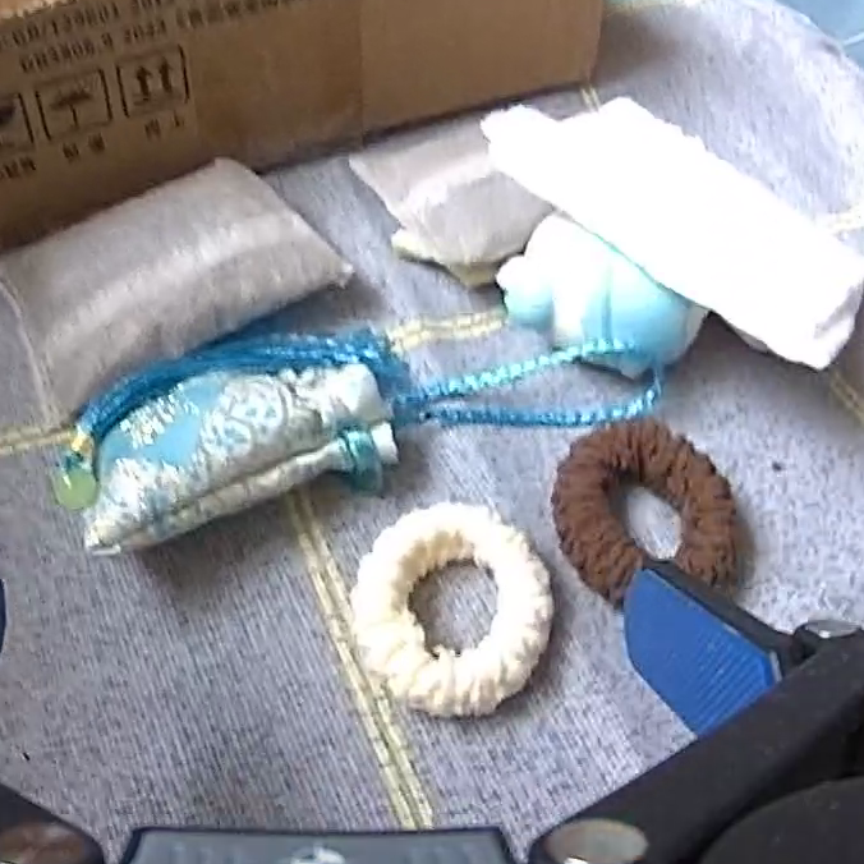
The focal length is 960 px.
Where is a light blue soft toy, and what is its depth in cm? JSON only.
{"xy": [596, 297], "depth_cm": 22.5}
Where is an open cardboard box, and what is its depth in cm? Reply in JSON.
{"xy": [198, 49], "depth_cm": 27.2}
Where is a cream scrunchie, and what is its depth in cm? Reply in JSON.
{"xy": [453, 628], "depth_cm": 19.9}
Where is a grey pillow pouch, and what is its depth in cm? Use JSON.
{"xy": [169, 263], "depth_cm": 25.7}
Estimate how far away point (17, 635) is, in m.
0.20
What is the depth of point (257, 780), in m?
0.18
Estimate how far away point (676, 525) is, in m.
0.21
